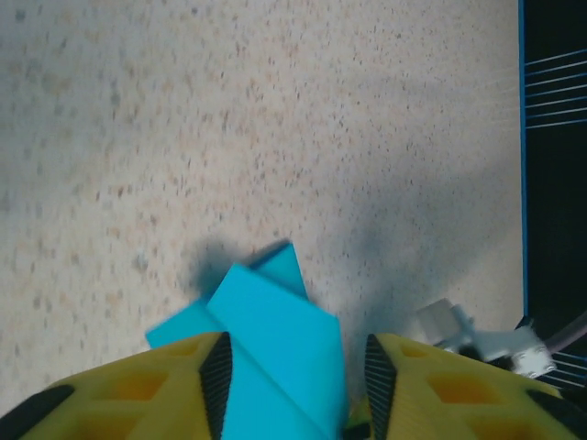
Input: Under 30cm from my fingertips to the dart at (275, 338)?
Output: Yes
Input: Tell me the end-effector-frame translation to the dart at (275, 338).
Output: Left by 1.3cm, then down by 8.0cm, then forward by 8.2cm
